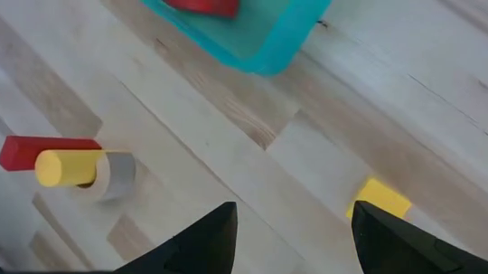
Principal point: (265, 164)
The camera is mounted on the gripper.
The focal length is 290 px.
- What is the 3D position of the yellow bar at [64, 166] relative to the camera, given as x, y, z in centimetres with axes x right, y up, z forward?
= (-16.1, -0.2, 22.7)
